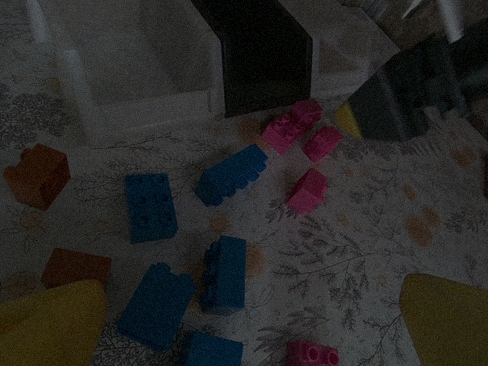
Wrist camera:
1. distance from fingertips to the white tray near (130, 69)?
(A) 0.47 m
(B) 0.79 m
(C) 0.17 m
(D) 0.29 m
D
